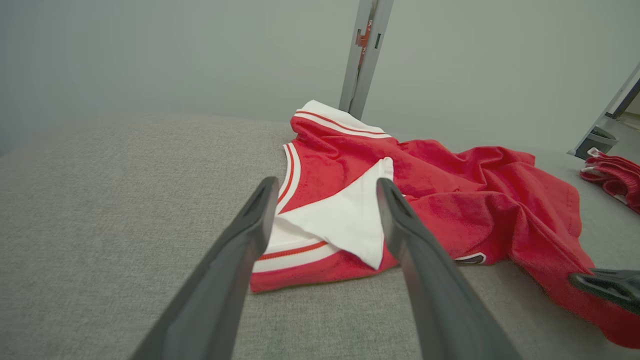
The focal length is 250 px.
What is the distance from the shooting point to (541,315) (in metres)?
0.189

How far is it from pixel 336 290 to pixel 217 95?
0.613 metres

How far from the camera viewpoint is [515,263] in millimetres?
226

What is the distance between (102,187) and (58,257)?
0.078 m

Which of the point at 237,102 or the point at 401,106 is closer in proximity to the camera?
the point at 237,102

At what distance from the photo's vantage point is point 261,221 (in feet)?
0.262

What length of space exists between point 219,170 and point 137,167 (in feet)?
0.282

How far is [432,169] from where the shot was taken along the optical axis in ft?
0.873

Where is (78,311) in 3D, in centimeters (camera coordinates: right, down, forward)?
(-15.3, 8.9, 14.4)

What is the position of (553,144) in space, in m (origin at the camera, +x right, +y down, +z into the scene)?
(0.914, -0.105, 0.914)

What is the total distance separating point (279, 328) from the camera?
0.157 m

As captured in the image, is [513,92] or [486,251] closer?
[486,251]

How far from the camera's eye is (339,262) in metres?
0.182

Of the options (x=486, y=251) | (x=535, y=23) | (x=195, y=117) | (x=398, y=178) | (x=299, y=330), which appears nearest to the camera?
(x=299, y=330)

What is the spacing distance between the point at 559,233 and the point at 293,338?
0.238m

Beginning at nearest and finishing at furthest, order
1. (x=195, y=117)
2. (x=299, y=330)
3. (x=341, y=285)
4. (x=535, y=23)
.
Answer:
(x=299, y=330) → (x=341, y=285) → (x=195, y=117) → (x=535, y=23)

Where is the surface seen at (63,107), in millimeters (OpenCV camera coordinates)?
(-664, -167, 597)

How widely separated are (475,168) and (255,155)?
0.896ft

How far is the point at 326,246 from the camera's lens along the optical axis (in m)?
0.182

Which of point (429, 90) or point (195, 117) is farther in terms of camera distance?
point (429, 90)

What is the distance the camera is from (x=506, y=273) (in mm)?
216

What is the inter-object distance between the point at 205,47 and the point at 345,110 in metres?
0.395

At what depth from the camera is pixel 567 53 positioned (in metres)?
0.700
